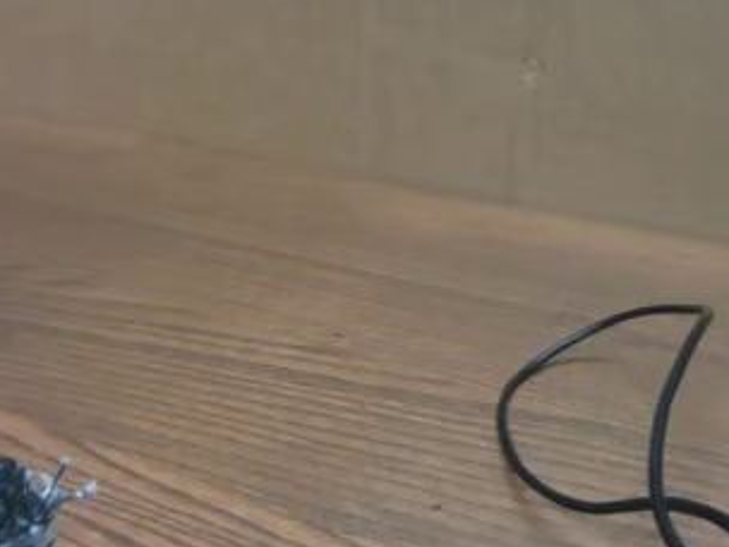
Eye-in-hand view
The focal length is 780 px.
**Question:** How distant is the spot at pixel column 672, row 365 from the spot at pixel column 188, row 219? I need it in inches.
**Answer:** Just about 14.6 in.

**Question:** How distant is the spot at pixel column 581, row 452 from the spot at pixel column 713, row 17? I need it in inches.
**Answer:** Just about 13.3 in.

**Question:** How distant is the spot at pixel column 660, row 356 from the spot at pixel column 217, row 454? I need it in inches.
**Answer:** Just about 10.2 in.

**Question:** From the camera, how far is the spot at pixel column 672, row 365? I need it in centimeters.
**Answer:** Somewhere near 44.7 cm.

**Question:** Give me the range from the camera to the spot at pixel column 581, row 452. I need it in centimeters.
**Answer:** That's 38.4 cm.

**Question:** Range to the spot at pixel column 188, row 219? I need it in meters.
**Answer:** It's 0.615 m away.

